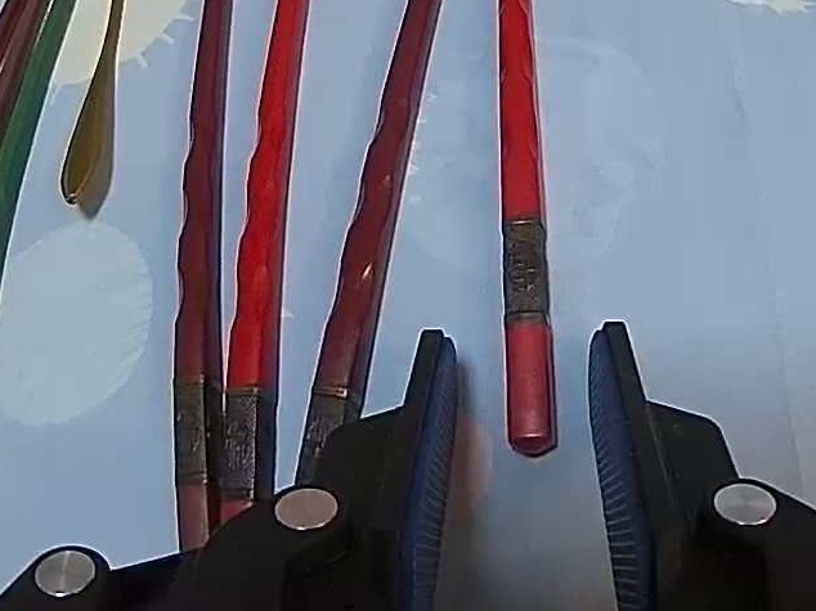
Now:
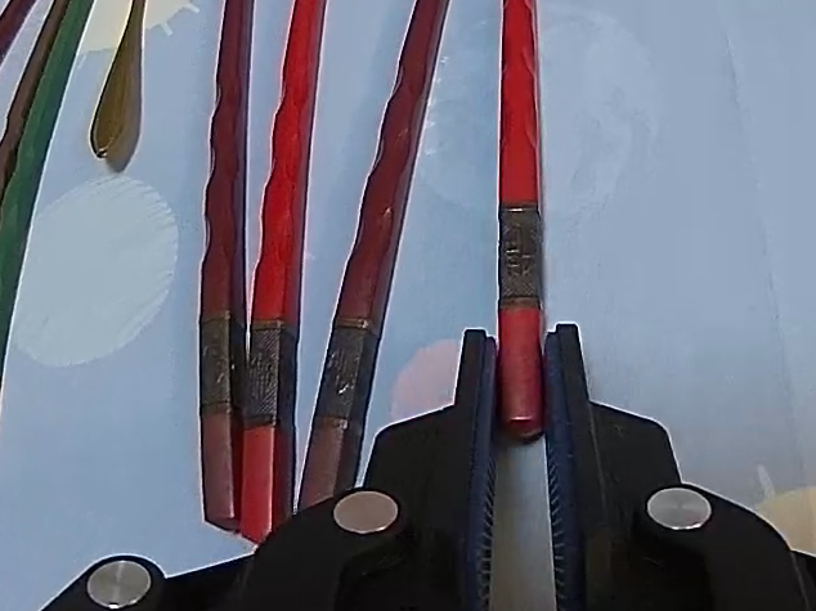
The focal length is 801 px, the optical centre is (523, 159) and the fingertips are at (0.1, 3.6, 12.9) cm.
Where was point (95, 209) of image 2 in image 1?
[69, 257]
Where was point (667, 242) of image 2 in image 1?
[670, 295]
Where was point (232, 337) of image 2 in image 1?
[207, 403]
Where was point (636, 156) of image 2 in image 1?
[639, 199]
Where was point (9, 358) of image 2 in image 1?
out of view
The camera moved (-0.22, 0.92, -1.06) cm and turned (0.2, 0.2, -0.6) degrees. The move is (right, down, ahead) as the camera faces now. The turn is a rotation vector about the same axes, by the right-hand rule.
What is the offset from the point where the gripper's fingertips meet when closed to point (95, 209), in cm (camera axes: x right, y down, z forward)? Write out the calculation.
Same point in image 1: (69, 257)
Lens distortion: too large to triangulate
Estimated depth ≈ 16.3 cm
Right of the camera ≈ -9.7 cm
Down from the camera ≈ 1.1 cm
From the fingertips = (right, down, depth) - fingertips = (-9.7, 1.1, 16.3) - (0.1, 3.6, 12.9) = (-9.8, -2.5, 3.4) cm
Is that point where the fingertips would close? no
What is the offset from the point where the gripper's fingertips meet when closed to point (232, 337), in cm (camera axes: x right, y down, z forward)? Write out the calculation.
Same point in image 1: (207, 403)
Lens distortion: too large to triangulate
Estimated depth ≈ 14.0 cm
Right of the camera ≈ -5.4 cm
Down from the camera ≈ 3.3 cm
From the fingertips = (right, down, depth) - fingertips = (-5.4, 3.3, 14.0) - (0.1, 3.6, 12.9) = (-5.5, -0.3, 1.1) cm
Is that point where the fingertips would close? no
